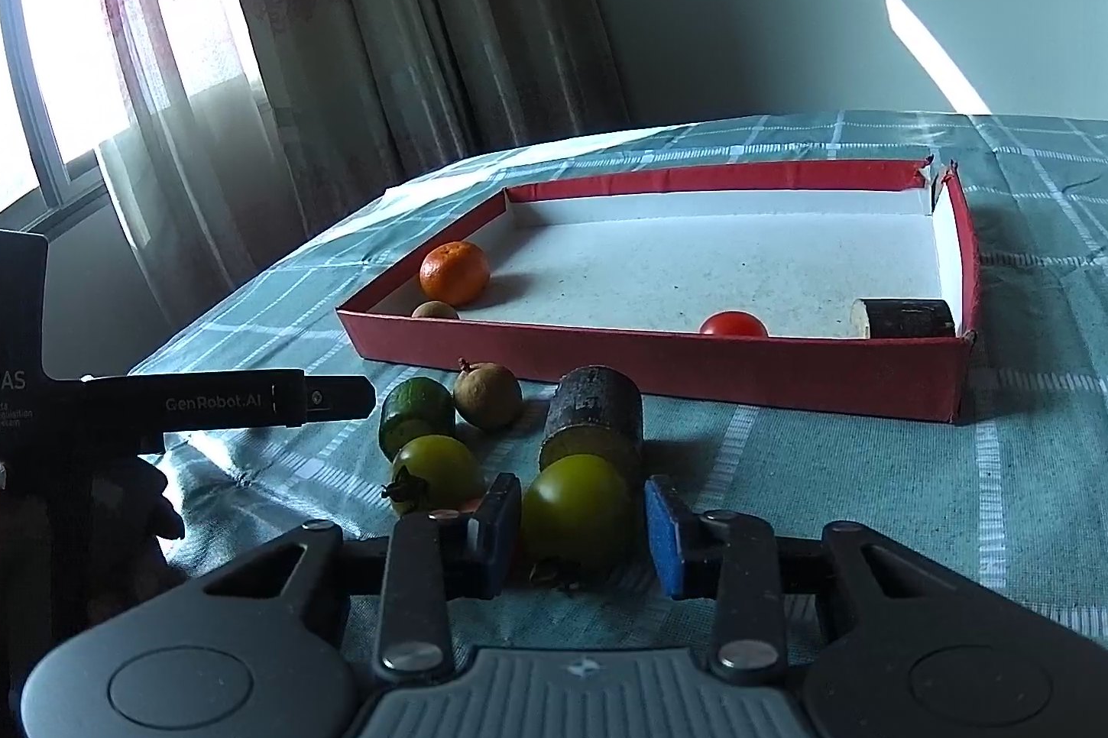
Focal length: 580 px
If the red box lid at (664, 350) and the brown longan at (486, 393) traded places, would the red box lid at (664, 350) end up to the left or right of the brown longan at (486, 393)? left
If a tool sweeps the brown longan at (486, 393) leftward in the camera image, does the brown longan at (486, 393) get closer to the red box lid at (664, 350)? no
